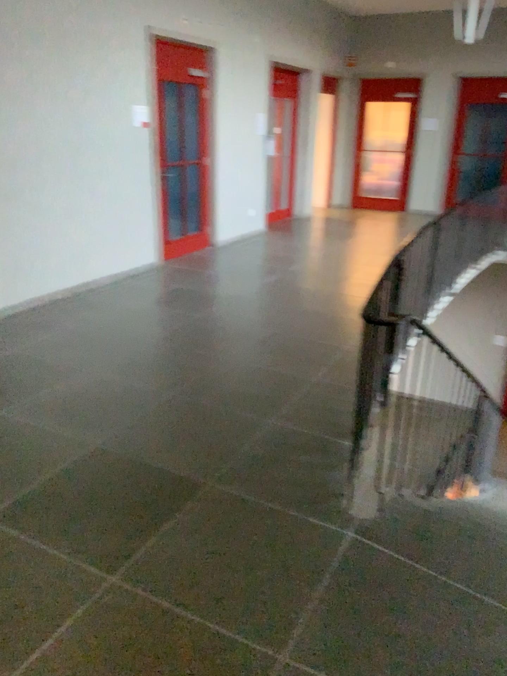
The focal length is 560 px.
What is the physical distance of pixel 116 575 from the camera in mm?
2096

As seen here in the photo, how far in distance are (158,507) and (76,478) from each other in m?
0.46

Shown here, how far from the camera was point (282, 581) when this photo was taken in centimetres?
209

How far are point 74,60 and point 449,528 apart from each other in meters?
4.54

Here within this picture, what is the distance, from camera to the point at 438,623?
6.36 feet

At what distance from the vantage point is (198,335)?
444cm

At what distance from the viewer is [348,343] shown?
4.37 meters

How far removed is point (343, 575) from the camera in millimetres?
2127

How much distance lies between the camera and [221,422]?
321cm

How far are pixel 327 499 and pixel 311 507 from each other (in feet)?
0.32

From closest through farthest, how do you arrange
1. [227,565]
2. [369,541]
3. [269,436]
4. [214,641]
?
[214,641], [227,565], [369,541], [269,436]

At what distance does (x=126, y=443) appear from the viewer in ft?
9.72

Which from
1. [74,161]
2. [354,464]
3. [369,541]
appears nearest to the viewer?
[369,541]

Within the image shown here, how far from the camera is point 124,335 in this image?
4375 mm

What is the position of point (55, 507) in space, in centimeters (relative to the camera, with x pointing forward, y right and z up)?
(246, -86, -77)

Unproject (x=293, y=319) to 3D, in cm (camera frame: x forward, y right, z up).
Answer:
(483, 35, 9)

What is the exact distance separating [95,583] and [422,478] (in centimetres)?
164

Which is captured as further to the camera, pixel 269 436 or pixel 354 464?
pixel 269 436

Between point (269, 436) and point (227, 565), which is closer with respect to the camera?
point (227, 565)

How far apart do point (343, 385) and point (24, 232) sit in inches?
116

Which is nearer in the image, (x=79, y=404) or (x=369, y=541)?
(x=369, y=541)

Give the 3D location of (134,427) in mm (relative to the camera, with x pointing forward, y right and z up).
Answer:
(3115, -649, -536)

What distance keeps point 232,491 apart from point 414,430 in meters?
1.10
